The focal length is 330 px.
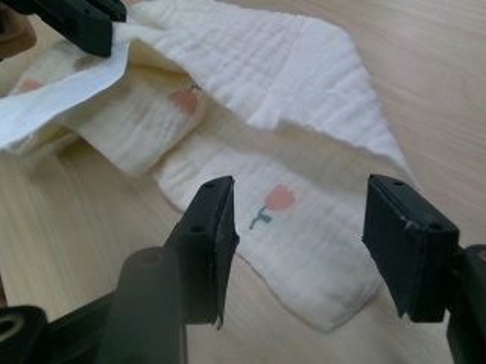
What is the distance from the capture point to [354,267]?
13.0cm

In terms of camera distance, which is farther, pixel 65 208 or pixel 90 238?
pixel 65 208

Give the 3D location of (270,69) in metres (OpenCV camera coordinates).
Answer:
(0.016, -0.062, 0.180)

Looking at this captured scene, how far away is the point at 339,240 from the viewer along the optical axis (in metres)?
0.138

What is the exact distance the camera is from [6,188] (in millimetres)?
238

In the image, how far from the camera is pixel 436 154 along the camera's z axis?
0.146 m

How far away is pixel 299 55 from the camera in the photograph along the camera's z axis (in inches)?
6.99

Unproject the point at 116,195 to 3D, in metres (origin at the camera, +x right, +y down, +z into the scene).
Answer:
(-0.073, 0.007, 0.198)

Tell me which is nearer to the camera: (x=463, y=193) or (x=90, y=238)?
(x=463, y=193)

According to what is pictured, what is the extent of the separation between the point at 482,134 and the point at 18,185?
0.279 m

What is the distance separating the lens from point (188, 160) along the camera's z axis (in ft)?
0.636

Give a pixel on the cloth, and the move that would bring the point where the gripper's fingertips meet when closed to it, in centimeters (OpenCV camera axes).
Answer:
[292, 69], offset (0.8, -6.7, 6.4)

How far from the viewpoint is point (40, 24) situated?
0.392m

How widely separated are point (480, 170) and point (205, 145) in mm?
140

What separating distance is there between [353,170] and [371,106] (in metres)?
0.031

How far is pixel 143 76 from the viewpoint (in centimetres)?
20.2

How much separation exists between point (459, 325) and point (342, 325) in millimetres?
64

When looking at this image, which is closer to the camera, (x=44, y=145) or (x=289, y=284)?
(x=289, y=284)
